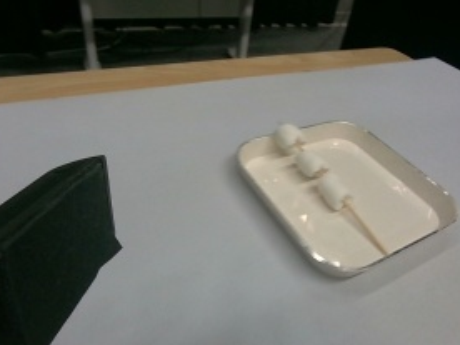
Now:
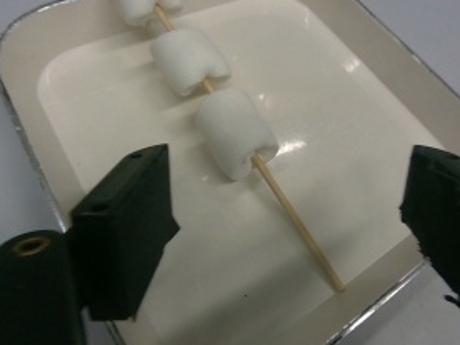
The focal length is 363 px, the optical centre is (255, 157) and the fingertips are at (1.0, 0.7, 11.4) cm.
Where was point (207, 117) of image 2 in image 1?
[324, 183]
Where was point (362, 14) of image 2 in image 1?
[384, 147]
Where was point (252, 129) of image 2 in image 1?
[343, 188]
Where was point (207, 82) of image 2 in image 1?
[321, 171]
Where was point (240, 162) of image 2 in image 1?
[339, 202]
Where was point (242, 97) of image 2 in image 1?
[337, 176]
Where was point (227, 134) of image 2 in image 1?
[333, 190]
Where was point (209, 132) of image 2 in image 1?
[324, 189]
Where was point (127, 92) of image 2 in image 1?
[281, 176]
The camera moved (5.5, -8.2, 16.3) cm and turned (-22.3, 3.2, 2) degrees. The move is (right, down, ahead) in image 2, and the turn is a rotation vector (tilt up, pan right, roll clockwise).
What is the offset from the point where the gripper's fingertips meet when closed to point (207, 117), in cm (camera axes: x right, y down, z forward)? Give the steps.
In image 1: (324, 183)
Lens distortion: small
Corrected for the turn = (324, 183) rotated by (22.3, -3.2, -2) degrees = (304, 36)
Disparity in x = 304 − 207 = 97 px
Pixels from centre = 304 − 255 = 49 px
Depth = (focal length × move right − pixels from centre × move ahead) / disparity = (363 × 5.5 − 49 × 16.3) / 97 = (1996.5 − 798.7) / 97 = 1197.8 / 97 = 12.3 cm
Right of the camera = (x − centre x) × depth / focal length = (207 − 255) × 12.3 / 363 = -1.6 cm
Down from the camera = (y − centre y) × depth / focal length = (117 − 157) × 12.3 / 363 = -1.4 cm
From the fingertips = (right, down, depth) − fingertips = (-1.6, -1.4, 12.3) − (1.0, 0.7, 11.4) = (-2.6, -2.1, 0.9) cm
Between the fingers? no
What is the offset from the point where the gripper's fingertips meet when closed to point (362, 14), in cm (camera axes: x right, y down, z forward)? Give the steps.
In image 1: (384, 147)
Lens distortion: small, but the shift is too small to rely on once the turn is undone
Depth ≈ 16.8 cm
Right of the camera = (x − centre x) × depth / focal length = (362 − 255) × 16.8 / 363 = 5.0 cm
Down from the camera = (y − centre y) × depth / focal length = (14 − 157) × 16.8 / 363 = -6.6 cm
From the fingertips = (right, down, depth) − fingertips = (5.0, -6.6, 16.8) − (1.0, 0.7, 11.4) = (4.0, -7.3, 5.4) cm
Between the fingers? no
